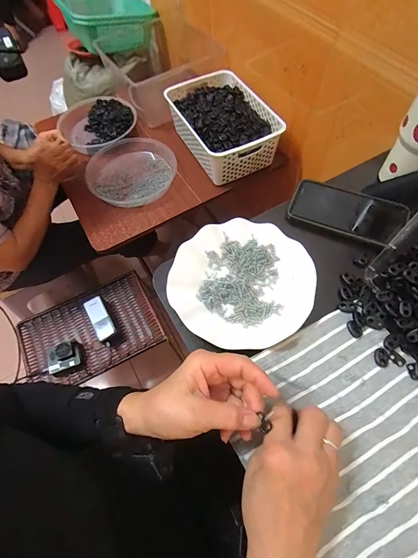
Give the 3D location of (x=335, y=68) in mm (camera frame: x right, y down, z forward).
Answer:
(256, -427, 602)

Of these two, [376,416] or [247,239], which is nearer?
[376,416]

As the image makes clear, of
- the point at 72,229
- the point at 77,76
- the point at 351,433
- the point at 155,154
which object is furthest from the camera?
the point at 77,76

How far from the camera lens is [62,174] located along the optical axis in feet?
2.524

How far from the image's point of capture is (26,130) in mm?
1373

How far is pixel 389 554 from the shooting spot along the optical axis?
0.878ft

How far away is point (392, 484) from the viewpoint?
11.51 inches

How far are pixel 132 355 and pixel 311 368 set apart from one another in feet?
1.832

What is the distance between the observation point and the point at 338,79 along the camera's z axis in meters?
0.618

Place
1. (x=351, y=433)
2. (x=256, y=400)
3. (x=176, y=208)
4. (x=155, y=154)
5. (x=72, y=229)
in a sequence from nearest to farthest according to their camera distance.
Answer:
(x=256, y=400) → (x=351, y=433) → (x=176, y=208) → (x=155, y=154) → (x=72, y=229)

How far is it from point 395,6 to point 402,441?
611 mm

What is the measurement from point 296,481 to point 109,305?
0.736m

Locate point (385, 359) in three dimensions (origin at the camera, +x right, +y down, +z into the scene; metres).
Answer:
(0.206, 0.094, 0.345)

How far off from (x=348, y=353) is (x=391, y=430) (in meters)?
0.086

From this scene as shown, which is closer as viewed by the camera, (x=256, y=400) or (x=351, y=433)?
(x=256, y=400)

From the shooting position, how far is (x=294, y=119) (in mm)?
721

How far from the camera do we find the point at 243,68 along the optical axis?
1000mm

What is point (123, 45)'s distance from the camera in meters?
1.137

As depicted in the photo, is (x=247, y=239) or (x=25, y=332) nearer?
(x=247, y=239)

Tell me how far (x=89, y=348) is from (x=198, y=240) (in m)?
0.560

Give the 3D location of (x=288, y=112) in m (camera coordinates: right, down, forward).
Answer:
(0.194, -0.405, 0.720)

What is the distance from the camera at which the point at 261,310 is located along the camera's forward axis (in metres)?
0.378

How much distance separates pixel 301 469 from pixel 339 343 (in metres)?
0.167
